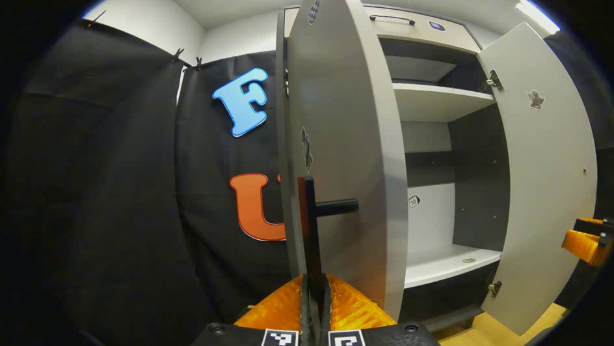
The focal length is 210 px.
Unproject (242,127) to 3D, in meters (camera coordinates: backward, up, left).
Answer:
(-0.785, 0.207, 0.256)

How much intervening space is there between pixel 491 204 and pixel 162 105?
1141mm

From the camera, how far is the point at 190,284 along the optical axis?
61.6cm

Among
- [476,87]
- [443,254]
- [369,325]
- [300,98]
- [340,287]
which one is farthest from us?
[443,254]

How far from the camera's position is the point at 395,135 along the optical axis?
0.11 metres

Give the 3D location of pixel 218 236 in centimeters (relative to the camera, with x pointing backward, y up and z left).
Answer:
(-73.0, -27.7, 35.3)

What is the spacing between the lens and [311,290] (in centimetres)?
10.5

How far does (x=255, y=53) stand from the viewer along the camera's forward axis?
0.83m

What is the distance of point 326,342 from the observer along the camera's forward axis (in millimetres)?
54

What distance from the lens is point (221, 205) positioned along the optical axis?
744 millimetres

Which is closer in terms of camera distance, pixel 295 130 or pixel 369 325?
pixel 369 325

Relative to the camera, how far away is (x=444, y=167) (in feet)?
1.82

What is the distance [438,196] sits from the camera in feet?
1.82

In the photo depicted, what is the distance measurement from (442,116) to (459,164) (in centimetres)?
18.2

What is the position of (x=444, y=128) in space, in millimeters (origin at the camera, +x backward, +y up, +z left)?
(-554, 171, -440)

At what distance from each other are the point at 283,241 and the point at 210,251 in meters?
0.31

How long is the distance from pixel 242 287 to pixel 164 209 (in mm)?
482

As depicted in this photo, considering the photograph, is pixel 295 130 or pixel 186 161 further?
pixel 186 161

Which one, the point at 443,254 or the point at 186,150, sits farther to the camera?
the point at 186,150

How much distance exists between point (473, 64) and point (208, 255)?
1.16 meters

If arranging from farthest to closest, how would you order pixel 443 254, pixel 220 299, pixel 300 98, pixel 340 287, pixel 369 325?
pixel 220 299 > pixel 443 254 > pixel 300 98 > pixel 340 287 > pixel 369 325

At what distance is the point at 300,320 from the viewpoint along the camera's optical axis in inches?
2.95

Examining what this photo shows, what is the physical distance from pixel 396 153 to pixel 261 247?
75.2cm
